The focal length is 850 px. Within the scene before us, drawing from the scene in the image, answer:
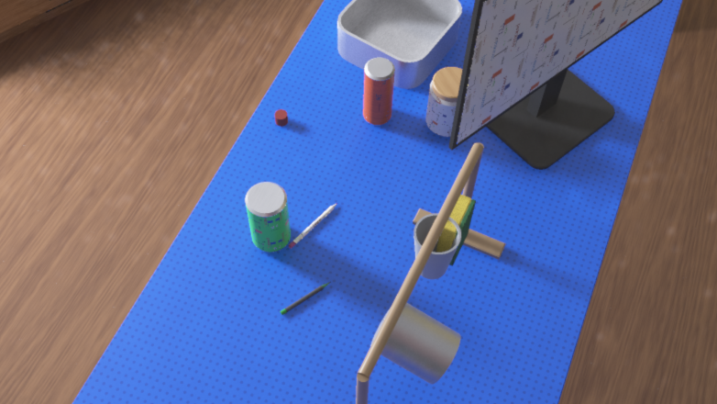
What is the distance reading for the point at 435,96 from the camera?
1.50 m

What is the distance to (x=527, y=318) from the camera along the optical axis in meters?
1.38

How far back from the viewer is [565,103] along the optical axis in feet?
5.28

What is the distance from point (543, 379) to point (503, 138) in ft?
1.51

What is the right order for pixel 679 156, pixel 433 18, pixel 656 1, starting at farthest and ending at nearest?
1. pixel 679 156
2. pixel 433 18
3. pixel 656 1

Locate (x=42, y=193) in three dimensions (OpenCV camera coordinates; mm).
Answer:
(-900, -25, 2448)

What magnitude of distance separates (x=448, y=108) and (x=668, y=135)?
135.1 centimetres

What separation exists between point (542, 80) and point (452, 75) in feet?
0.52

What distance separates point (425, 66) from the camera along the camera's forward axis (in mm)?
1611

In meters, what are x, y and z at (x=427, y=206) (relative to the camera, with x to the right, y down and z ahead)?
(0.122, 0.007, 1.494)

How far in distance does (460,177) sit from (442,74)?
354 millimetres

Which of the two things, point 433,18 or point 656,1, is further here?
point 433,18

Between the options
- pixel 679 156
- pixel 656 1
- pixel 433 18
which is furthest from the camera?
pixel 679 156

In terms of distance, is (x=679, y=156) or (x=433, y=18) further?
(x=679, y=156)

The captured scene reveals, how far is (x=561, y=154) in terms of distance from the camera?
5.071 ft

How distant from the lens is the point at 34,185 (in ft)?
8.07

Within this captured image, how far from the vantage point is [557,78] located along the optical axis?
1523 mm

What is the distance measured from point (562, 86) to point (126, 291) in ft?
4.23

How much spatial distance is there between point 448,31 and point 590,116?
311 mm

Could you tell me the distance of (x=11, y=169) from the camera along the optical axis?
98.03 inches

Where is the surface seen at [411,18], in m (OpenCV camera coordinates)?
(0.107, -0.371, 1.730)

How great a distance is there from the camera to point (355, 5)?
1.66m
